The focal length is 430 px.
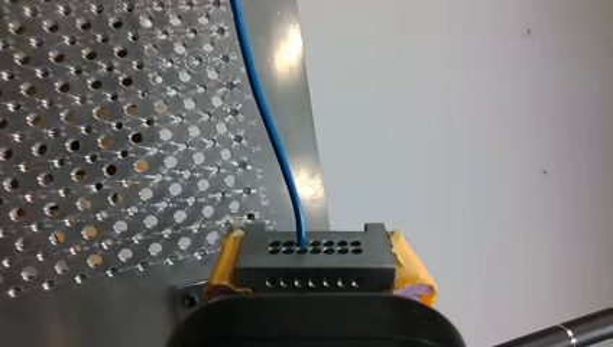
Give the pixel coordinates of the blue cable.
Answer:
(266, 126)

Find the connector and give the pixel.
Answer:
(315, 260)

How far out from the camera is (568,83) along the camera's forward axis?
0.746 m

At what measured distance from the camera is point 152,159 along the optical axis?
0.309m

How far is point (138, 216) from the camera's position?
308mm

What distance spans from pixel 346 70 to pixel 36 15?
42.0cm

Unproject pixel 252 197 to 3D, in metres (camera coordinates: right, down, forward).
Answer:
(-0.043, 0.009, 0.331)

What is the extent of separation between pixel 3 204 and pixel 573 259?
0.824 m

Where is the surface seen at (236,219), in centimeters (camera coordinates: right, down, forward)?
(-5.4, 2.5, 32.8)

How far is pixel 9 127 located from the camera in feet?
0.929

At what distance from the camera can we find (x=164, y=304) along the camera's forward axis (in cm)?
31.4

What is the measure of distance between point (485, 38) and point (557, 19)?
0.152 m

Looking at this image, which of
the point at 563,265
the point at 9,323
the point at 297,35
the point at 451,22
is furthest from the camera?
the point at 563,265

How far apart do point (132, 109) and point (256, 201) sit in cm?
11.0

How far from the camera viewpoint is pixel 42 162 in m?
0.289

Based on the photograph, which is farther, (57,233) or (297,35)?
(297,35)

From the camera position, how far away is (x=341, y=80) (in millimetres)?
630

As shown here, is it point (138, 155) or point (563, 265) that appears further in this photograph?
point (563, 265)

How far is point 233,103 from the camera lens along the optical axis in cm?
32.5
